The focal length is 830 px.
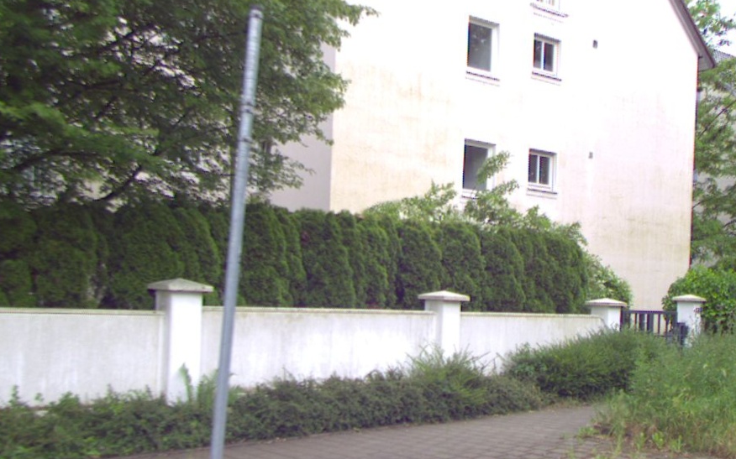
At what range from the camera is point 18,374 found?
7.56 meters

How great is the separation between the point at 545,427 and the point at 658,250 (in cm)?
1455

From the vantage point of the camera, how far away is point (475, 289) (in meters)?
11.9

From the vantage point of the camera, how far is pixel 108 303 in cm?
877

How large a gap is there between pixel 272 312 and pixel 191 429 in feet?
6.20

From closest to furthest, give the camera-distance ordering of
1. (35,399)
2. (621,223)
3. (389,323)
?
(35,399), (389,323), (621,223)

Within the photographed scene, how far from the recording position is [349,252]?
34.6ft

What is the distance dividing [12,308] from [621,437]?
5.85 metres

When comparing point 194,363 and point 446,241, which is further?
point 446,241

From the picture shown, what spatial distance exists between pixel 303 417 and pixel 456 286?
4.02m

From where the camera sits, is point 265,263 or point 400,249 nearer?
point 265,263

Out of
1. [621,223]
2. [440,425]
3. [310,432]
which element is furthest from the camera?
[621,223]

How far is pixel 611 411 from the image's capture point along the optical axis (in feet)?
28.4

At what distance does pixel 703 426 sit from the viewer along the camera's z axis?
7898 millimetres

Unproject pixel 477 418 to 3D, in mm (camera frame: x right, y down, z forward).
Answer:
(1274, 2123, 9543)

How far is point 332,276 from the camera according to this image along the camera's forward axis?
402 inches

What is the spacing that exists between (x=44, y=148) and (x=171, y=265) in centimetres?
169

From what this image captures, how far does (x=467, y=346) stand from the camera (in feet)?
37.4

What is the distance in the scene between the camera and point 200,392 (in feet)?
27.6

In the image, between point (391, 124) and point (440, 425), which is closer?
point (440, 425)

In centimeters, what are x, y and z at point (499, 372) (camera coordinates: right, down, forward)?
(190, 197, 1184)

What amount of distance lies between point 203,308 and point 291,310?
1126mm

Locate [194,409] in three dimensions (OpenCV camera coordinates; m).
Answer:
(-1.66, 1.66, 7.95)
